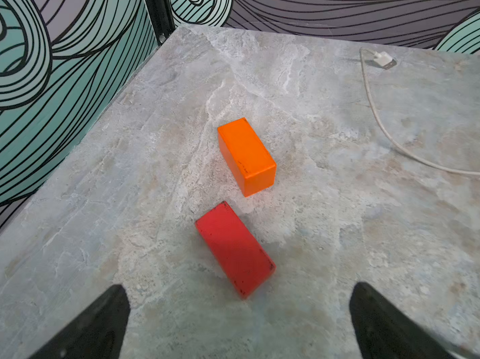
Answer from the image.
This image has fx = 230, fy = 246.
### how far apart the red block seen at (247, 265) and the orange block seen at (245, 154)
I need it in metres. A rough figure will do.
0.08

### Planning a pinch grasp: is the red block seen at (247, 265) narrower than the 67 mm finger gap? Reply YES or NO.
YES.

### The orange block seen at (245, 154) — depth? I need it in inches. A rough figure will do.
7

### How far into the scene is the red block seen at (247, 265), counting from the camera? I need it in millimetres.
155

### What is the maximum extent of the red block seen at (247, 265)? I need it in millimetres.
62

